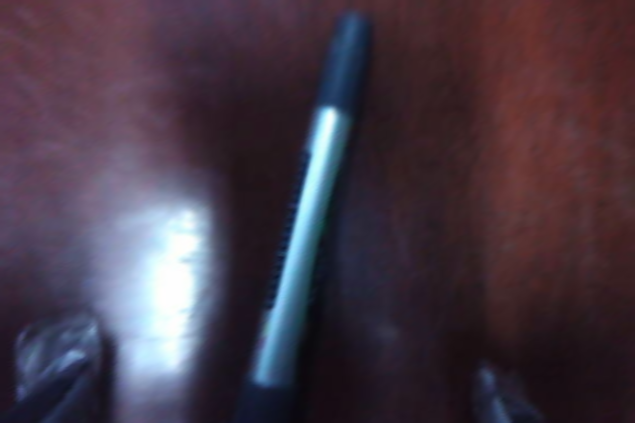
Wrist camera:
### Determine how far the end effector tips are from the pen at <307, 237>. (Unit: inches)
1.1 in

